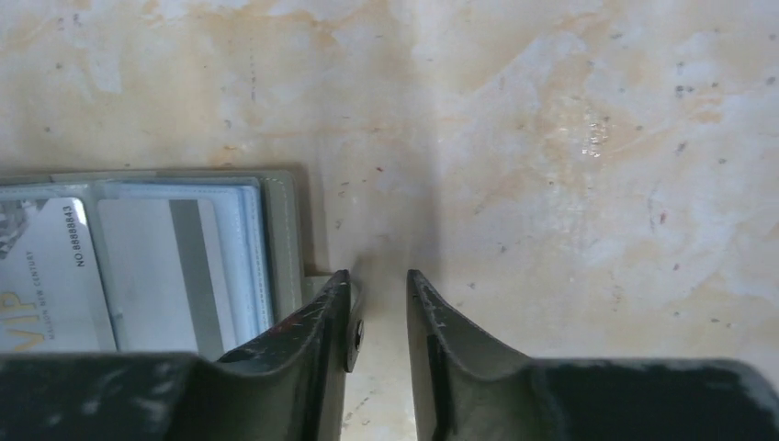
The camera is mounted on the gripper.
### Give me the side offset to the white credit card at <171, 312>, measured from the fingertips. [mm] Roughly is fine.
Roughly 83 millimetres to the left for the white credit card at <171, 312>.

